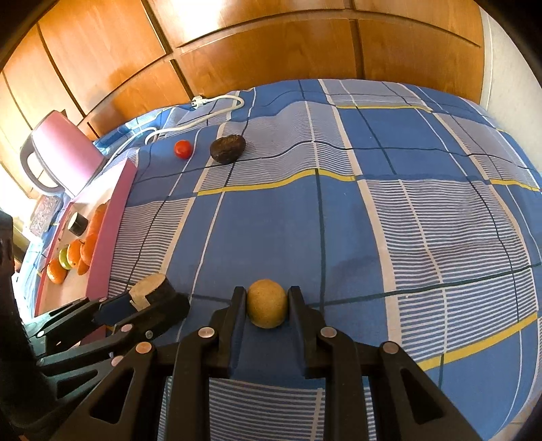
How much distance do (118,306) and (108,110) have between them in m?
0.60

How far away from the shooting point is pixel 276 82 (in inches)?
13.23

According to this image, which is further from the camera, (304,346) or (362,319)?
(362,319)

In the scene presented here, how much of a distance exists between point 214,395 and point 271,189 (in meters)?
0.17

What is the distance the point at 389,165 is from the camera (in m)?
0.17

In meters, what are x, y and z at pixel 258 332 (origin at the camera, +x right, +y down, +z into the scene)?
(-0.004, 0.056, 0.114)

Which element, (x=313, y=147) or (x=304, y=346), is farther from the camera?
(x=313, y=147)

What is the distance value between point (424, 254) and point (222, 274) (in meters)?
0.14

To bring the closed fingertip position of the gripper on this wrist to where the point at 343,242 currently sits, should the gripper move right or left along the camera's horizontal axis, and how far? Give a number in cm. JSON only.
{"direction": "right", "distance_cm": 5.1}

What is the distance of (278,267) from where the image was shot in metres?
0.14

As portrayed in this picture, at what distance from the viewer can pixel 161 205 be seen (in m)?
0.22

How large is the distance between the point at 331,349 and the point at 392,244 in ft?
0.29

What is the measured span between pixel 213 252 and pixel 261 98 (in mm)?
299

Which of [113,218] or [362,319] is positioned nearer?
[362,319]

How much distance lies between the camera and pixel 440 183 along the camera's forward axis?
0.454ft

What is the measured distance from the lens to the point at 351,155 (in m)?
0.18

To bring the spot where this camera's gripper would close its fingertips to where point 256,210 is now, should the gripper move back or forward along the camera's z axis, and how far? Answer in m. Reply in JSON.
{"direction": "forward", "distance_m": 0.043}

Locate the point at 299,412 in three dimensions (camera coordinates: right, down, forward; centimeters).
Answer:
(1.8, 9.4, 8.2)

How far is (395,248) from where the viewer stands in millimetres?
120

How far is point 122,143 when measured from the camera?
1.459ft

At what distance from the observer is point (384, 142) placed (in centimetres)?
18.4

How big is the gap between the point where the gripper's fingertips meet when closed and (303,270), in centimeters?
2.7

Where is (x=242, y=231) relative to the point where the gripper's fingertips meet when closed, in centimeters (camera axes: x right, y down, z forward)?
(-2.0, -4.1, 3.4)

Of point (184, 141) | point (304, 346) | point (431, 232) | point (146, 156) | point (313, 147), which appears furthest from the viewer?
point (146, 156)

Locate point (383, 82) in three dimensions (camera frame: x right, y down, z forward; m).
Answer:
(0.233, -0.306, 0.279)

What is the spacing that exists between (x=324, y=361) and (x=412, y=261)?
0.09m

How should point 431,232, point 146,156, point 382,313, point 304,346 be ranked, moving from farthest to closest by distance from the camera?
point 146,156 > point 431,232 > point 382,313 > point 304,346
